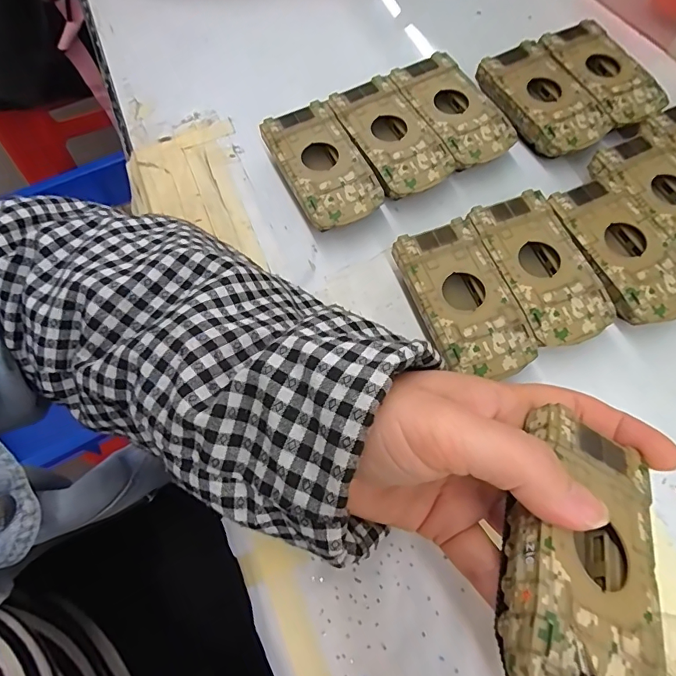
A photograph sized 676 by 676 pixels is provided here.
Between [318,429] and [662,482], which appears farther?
[662,482]

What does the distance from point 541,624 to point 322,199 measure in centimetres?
24.0

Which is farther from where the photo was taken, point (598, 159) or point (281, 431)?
point (598, 159)

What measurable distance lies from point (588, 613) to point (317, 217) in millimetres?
233

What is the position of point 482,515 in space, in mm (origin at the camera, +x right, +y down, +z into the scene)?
(59, 72, 185)

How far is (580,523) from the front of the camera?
14.1 centimetres

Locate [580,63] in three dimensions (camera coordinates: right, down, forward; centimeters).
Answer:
(17.7, -20.0, 33.3)

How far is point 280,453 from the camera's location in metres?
0.158

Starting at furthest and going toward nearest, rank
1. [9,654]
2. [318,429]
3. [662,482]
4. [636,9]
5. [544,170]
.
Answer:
1. [636,9]
2. [544,170]
3. [662,482]
4. [9,654]
5. [318,429]

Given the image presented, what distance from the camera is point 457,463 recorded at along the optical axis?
0.145 meters

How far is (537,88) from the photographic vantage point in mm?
337

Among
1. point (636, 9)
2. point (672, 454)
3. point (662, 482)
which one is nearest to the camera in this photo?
point (672, 454)

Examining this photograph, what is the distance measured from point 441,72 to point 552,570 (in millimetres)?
324

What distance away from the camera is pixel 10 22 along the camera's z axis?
0.604 metres

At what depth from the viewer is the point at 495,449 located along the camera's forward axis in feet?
0.464

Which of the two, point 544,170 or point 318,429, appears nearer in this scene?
point 318,429

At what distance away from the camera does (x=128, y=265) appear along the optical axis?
8.89 inches

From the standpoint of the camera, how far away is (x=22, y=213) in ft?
0.813

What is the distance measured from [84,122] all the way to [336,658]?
4.416 ft

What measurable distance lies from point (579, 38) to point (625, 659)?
1.285 feet

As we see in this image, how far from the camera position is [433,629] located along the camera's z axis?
0.215m

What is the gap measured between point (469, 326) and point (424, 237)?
0.203ft

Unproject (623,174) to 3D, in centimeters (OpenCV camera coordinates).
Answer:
(18.2, -10.4, 29.0)
